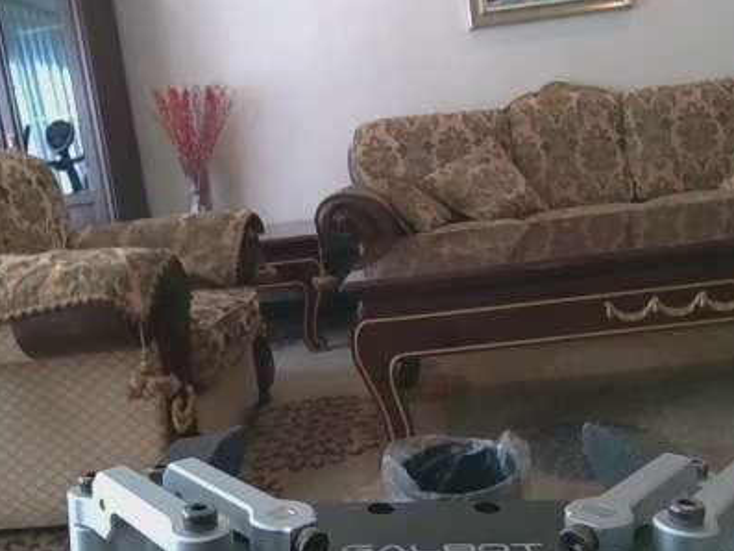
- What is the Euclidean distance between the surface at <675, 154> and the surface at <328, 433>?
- The distance separating the surface at <675, 154> and the surface at <328, 433> is roughly 2.12 m.
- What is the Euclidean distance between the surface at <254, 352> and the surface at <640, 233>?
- The distance separating the surface at <254, 352> and the surface at <640, 233> is roughly 1.24 m.
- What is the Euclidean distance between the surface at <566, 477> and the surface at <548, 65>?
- The distance separating the surface at <566, 477> and the surface at <548, 65> is roughly 2.45 m.
